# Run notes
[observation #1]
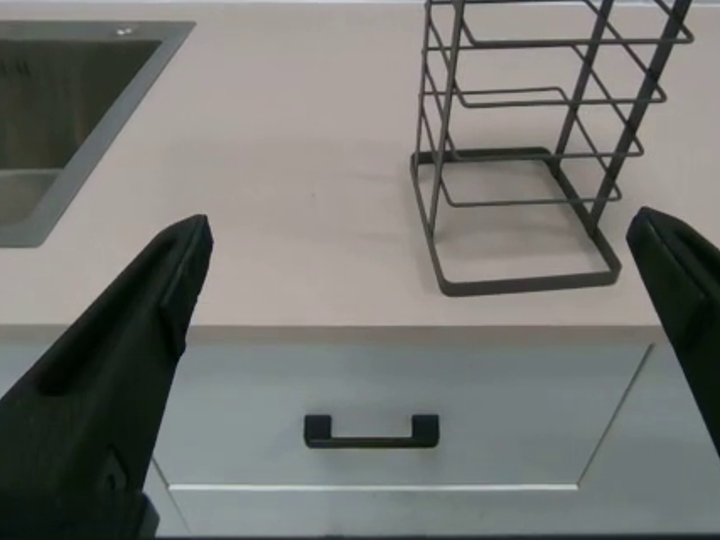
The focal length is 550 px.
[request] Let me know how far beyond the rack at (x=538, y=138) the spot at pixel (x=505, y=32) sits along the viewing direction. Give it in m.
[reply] roughly 0.205 m
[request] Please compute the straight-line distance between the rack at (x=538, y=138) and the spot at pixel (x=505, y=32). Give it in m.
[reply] roughly 0.276 m
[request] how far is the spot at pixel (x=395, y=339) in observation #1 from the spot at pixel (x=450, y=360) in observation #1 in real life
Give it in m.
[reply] roughly 0.047 m
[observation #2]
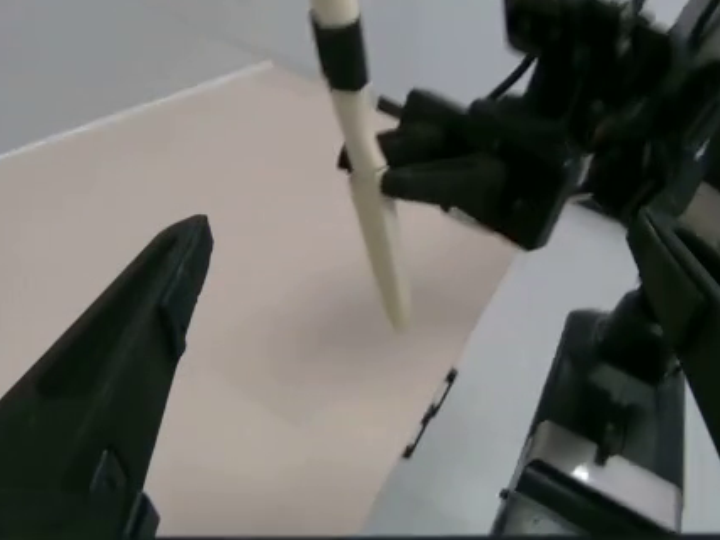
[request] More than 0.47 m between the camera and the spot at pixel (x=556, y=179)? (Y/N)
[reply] N
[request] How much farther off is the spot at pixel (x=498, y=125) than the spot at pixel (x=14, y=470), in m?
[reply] roughly 0.212 m
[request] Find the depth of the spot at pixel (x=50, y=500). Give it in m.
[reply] roughly 0.068 m
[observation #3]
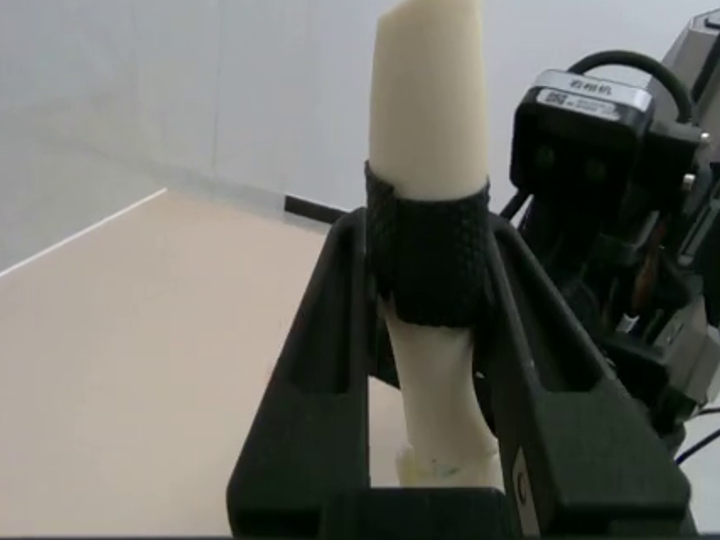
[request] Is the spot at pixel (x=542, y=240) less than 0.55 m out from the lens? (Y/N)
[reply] Y
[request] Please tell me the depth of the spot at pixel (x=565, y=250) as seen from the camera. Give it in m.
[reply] roughly 0.240 m
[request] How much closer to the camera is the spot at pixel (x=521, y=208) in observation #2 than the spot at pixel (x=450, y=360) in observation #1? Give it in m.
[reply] 0.065 m
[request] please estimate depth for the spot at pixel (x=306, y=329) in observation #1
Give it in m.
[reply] roughly 0.329 m
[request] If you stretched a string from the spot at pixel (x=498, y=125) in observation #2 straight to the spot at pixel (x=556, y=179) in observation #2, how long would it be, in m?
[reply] roughly 0.041 m
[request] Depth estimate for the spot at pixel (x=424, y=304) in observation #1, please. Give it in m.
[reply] roughly 0.337 m
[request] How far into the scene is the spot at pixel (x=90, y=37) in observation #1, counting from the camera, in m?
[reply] roughly 0.653 m
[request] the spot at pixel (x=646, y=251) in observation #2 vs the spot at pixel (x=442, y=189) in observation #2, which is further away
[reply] the spot at pixel (x=442, y=189) in observation #2
